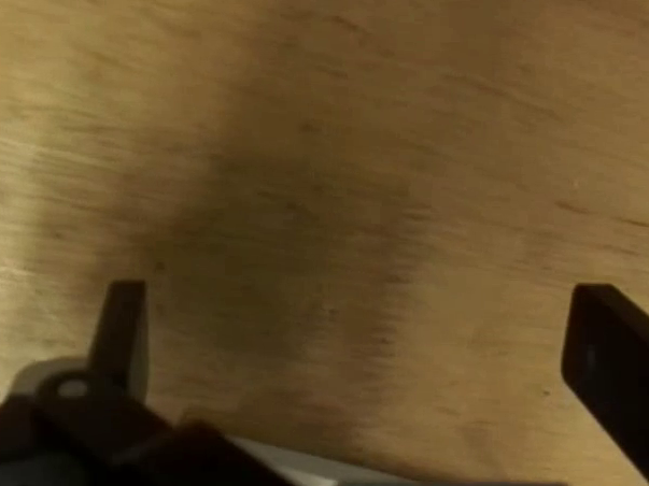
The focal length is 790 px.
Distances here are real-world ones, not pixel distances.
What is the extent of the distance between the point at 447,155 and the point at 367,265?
3.2 centimetres

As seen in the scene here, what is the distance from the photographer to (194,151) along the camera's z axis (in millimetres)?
179

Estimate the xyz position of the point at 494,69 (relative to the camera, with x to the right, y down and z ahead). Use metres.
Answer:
(0.039, -0.041, 0.191)

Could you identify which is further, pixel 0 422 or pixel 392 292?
pixel 392 292

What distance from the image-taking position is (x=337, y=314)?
0.643ft

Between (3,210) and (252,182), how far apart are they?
58 millimetres

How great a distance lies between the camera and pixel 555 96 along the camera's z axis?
0.196m

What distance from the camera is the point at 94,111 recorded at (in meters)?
0.172

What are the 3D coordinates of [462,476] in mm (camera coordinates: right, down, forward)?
(34, 60, 213)

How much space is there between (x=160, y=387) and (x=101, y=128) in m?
0.064

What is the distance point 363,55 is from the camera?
7.23 inches

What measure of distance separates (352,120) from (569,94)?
2.08 inches

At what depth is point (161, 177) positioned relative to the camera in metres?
0.179

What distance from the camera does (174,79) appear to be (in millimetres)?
175

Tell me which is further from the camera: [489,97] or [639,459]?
[489,97]

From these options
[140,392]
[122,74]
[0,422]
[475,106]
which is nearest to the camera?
[0,422]

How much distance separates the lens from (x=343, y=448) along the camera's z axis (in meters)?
0.204

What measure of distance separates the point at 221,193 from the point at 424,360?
67mm

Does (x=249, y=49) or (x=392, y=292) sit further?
(x=392, y=292)

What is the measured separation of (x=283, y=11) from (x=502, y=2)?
51mm

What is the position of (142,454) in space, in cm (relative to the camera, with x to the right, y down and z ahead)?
(-2.1, 2.5, 9.2)

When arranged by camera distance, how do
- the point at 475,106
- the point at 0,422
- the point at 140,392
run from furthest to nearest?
the point at 475,106, the point at 140,392, the point at 0,422

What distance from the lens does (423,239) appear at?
0.197 m
